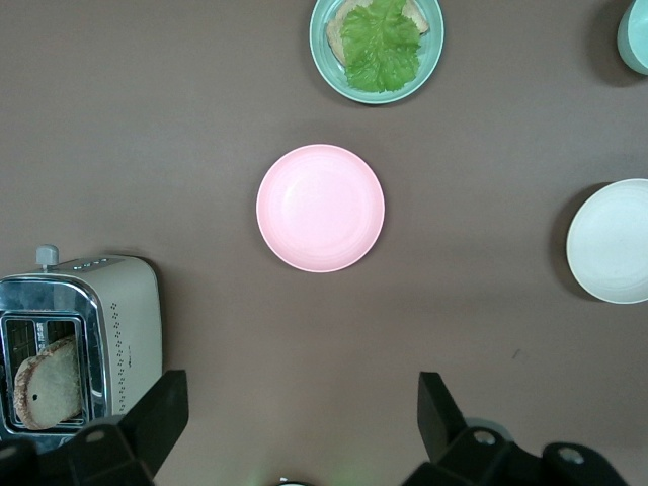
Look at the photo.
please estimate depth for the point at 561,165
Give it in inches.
24.6 inches.
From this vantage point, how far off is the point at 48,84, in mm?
It's roughly 624 millimeters from the lens.
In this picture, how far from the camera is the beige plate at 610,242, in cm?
Close to 61.7 centimeters.
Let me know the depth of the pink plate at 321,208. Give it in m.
Roughly 0.638 meters from the viewpoint.
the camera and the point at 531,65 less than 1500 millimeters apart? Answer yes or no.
Yes
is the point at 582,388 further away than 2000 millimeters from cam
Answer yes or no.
No
